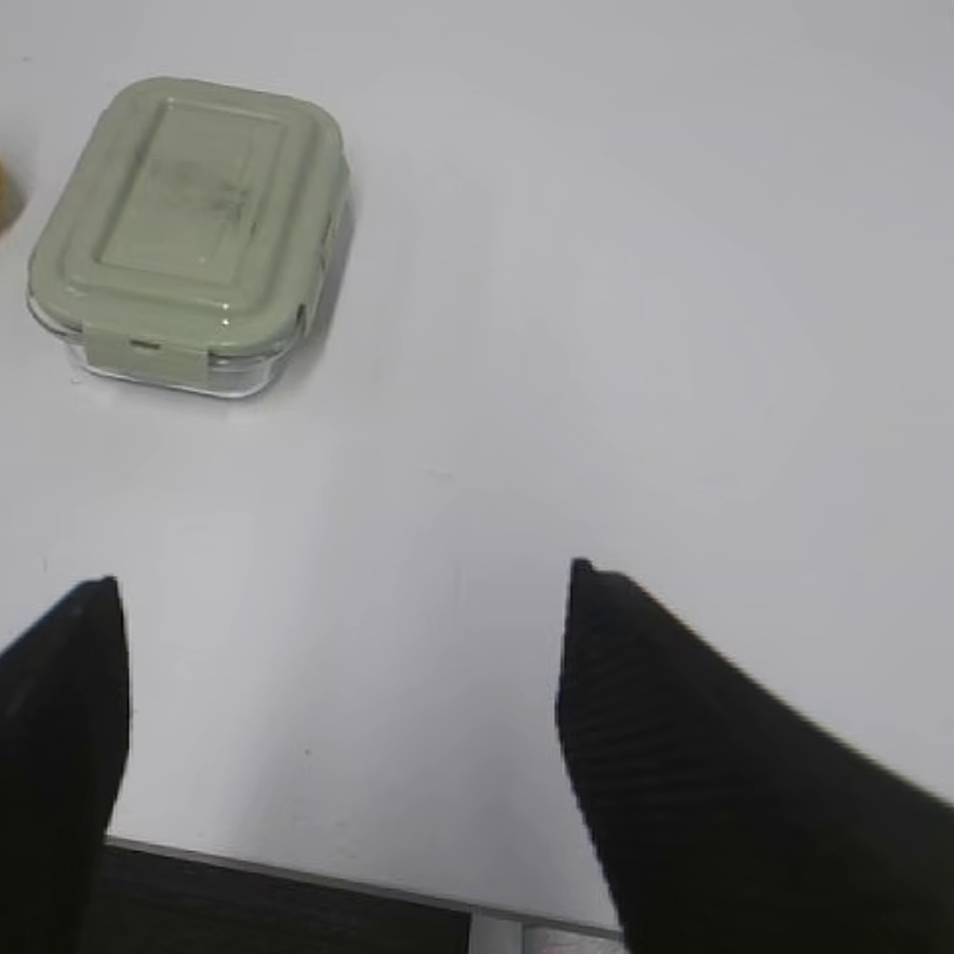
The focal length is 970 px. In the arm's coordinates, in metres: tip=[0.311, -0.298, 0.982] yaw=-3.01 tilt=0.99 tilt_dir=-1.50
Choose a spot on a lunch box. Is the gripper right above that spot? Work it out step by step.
Lunch box: at (191, 231)
Spot straight below the gripper: (275, 895)
Gap right in the picture: about -0.041 m
Gap up in the picture: about 0.227 m
Picture right, in the arm's axes = (cos(yaw), sin(yaw)) = (cos(-3.01), sin(-3.01)) = (-0.991, -0.131)
Picture up, in the arm's axes = (-sin(yaw), cos(yaw)) = (0.131, -0.991)
Move = gap right * picture right + gap up * picture up = -0.041 * (-0.991, -0.131) + 0.227 * (0.131, -0.991) = (0.070, -0.220) m
Goal = tip + move = (0.311, -0.298) + (0.070, -0.220) = (0.381, -0.518) m
Length of the move = sqrt(0.070^2 + (-0.220)^2) = 0.231 m
Lined up (within 0.02 m)? 0.231 >= 0.02, so no
